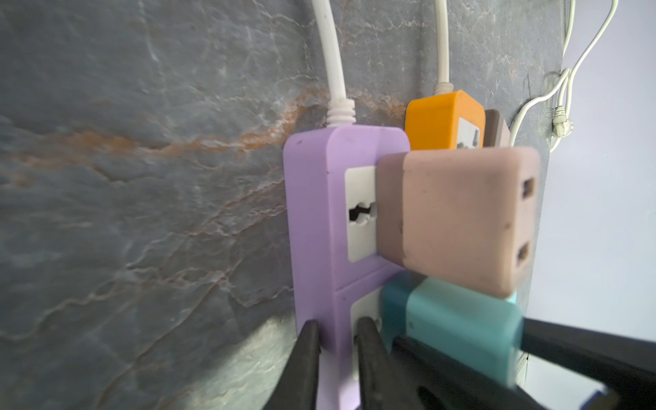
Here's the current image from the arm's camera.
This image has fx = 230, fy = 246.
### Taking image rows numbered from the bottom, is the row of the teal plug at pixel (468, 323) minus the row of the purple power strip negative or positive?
Negative

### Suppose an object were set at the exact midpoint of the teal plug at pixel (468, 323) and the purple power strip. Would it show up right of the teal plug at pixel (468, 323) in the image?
No

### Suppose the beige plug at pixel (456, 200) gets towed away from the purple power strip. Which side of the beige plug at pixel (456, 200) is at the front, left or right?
Right

